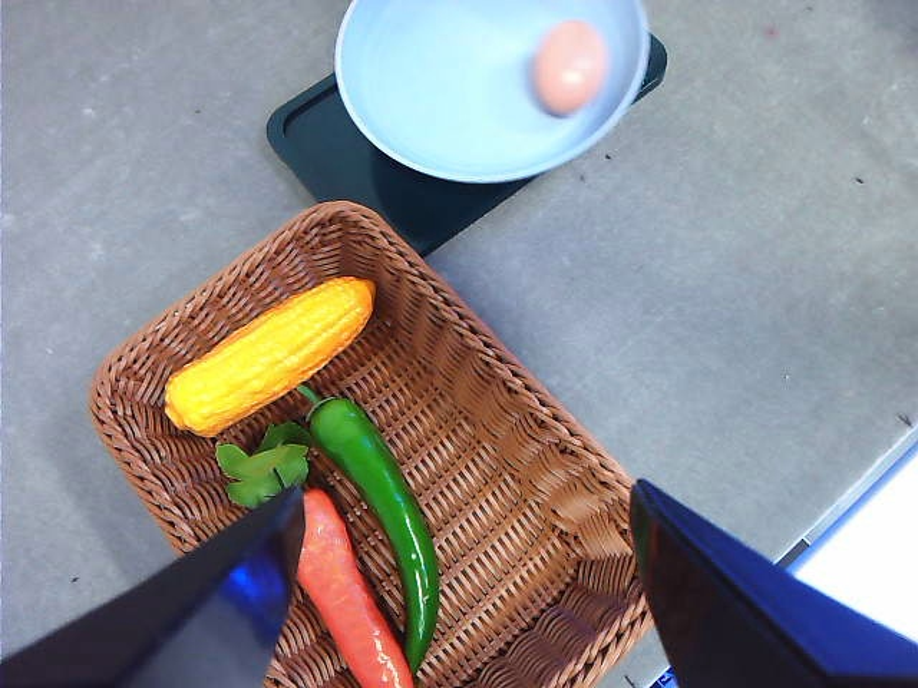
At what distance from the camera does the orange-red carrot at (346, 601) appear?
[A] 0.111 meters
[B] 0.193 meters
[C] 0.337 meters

[C]

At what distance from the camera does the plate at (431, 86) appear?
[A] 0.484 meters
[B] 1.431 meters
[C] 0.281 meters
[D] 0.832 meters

[A]

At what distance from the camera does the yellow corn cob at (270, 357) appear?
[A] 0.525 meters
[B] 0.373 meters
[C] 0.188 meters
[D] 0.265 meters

[B]

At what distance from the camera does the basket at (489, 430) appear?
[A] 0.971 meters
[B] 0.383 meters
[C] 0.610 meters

[B]

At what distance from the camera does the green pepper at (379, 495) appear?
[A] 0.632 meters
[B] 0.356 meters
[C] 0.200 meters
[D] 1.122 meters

[B]

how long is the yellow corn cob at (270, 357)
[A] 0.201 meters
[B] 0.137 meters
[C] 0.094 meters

[B]

